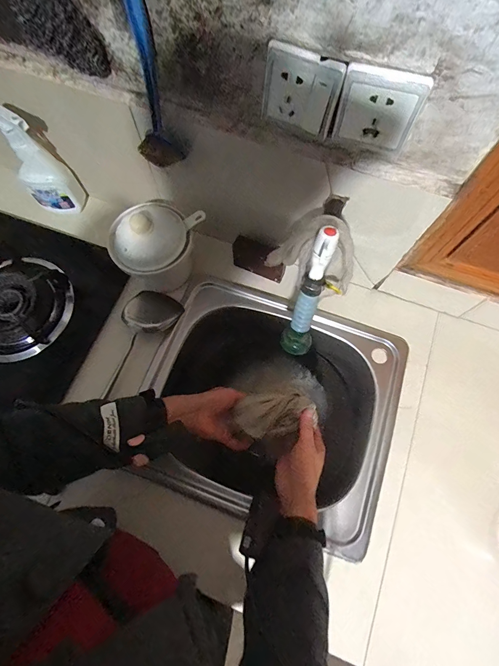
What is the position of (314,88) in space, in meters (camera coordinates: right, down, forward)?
(0.077, -0.293, 0.397)

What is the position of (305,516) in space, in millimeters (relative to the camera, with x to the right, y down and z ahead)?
(73, 238, 428)

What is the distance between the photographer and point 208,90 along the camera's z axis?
1.615ft

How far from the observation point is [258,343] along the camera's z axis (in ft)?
2.456

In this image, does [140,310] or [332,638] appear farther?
[140,310]

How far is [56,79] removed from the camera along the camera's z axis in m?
0.828

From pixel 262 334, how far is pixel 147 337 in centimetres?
25.0

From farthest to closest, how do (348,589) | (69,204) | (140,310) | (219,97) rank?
(69,204)
(140,310)
(348,589)
(219,97)

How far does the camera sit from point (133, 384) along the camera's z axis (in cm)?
63.4

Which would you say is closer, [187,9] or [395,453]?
[187,9]

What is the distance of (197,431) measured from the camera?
49.7cm

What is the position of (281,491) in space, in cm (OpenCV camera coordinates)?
(4.2, 21.2, 44.2)

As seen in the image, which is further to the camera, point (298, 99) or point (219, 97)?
point (219, 97)

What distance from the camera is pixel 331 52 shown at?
37.1cm

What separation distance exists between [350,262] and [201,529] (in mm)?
509

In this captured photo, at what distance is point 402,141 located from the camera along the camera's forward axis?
0.413m

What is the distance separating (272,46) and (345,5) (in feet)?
0.296

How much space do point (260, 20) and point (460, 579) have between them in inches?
32.99

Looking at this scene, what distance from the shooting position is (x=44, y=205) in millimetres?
927

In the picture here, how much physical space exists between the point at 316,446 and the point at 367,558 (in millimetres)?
230

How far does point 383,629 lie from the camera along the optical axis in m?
0.514

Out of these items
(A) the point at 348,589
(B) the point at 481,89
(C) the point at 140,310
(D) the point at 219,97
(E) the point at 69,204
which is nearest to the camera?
(B) the point at 481,89

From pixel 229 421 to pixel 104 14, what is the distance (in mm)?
655
